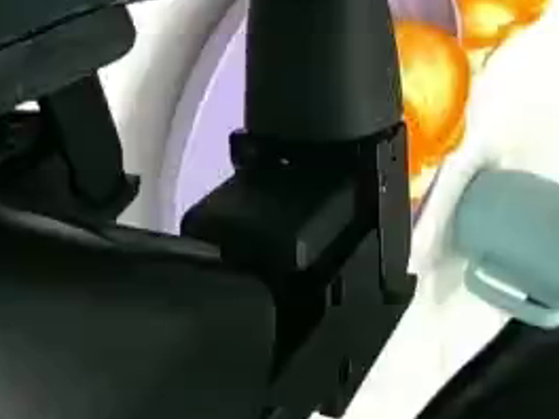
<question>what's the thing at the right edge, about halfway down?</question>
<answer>It's a blue-grey mug with a handle, partly cut off by the frame.</answer>
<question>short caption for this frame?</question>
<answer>Black gripper over a tabletop</answer>
<question>The mug near (543, 246) — depth? Roughly is fine.</question>
<answer>497 mm</answer>
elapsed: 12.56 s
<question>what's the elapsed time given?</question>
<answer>12.56 s</answer>
<question>How far is the spot at (348, 58) from where the picture was taken? Roughly is fine.</question>
<answer>114 mm</answer>
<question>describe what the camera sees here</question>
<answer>A black robot gripper fills much of the view, with a pale purple dish, some bright orange round items and a blue-grey mug on a white surface behind it.</answer>
